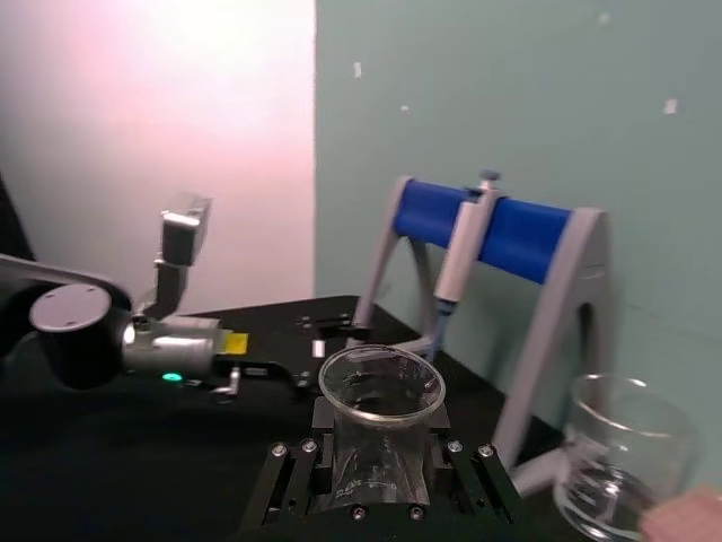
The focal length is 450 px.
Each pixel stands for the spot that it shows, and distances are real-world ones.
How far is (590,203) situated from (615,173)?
3.9 cm

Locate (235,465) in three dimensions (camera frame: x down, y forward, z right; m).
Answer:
(0.194, 0.440, -0.122)

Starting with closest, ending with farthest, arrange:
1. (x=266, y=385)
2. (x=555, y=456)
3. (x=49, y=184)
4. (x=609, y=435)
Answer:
(x=609, y=435) < (x=555, y=456) < (x=266, y=385) < (x=49, y=184)

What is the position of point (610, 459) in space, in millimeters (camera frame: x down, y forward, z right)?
(149, 350, 201)

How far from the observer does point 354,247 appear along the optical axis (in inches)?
37.70

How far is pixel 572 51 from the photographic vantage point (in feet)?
1.493

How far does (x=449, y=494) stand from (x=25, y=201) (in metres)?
1.053

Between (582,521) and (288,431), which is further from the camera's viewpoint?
(288,431)

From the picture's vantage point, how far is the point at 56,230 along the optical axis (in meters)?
0.935

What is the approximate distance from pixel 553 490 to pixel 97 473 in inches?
17.21

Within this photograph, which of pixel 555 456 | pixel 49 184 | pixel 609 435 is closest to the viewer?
pixel 609 435

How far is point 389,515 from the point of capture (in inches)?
4.29

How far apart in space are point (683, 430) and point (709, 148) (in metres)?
0.228

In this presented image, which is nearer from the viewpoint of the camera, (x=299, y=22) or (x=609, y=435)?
(x=609, y=435)

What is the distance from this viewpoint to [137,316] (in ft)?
1.188

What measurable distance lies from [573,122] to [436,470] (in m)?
0.436

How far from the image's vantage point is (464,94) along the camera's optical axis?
60.6 cm

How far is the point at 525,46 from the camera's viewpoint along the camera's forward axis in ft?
1.665

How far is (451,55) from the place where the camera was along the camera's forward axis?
0.620 metres

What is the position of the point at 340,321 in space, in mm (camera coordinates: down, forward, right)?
(51, 455, -18)

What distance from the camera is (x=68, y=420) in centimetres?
49.5

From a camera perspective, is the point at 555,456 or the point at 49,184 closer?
the point at 555,456

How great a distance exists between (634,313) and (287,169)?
83.3cm
